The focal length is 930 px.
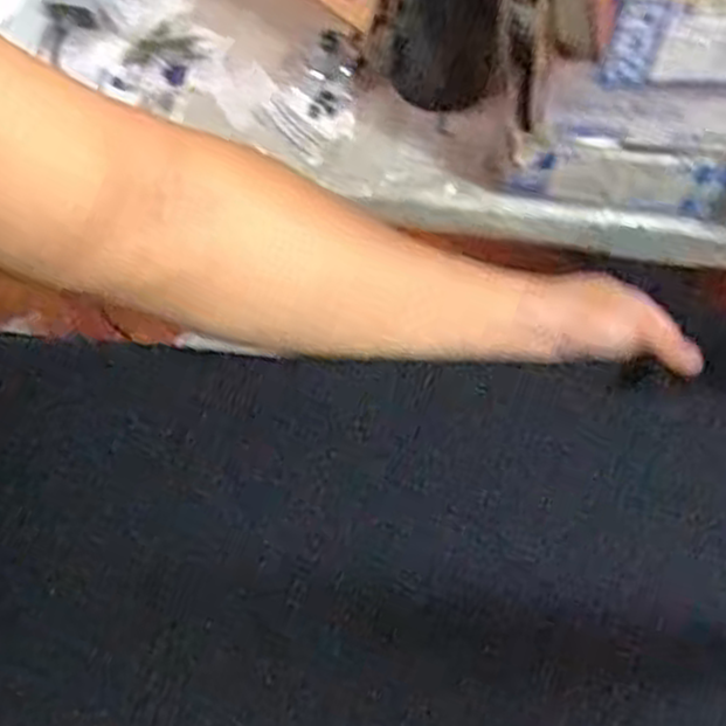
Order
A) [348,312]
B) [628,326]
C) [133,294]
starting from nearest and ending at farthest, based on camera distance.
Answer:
1. [133,294]
2. [348,312]
3. [628,326]

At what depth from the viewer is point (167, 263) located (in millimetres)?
426

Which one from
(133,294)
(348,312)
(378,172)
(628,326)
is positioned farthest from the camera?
(378,172)

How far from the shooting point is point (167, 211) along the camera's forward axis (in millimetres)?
417

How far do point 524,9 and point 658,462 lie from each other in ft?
1.210

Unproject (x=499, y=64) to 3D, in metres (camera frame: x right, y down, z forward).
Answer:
(0.109, -0.236, 0.717)

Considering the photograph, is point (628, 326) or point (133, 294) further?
point (628, 326)

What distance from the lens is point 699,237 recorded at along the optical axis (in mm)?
682

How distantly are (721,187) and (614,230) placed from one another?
0.293 feet

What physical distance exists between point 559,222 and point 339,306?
284mm

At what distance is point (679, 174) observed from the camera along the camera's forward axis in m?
0.627

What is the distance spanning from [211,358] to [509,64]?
14.20 inches

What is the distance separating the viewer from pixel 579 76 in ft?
1.803

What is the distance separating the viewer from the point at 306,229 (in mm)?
467

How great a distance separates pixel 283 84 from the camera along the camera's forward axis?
2.460 feet

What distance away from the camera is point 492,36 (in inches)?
27.73

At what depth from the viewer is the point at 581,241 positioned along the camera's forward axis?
28.10 inches

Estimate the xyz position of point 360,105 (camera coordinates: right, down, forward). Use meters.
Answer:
(-0.001, -0.212, 0.750)

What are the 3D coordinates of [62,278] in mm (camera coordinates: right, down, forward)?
(-127, -36, 398)

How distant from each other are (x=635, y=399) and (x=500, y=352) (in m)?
0.078

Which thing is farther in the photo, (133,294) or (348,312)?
(348,312)

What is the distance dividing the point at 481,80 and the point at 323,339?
1.154 feet

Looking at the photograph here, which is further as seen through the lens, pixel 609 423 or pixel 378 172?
pixel 378 172
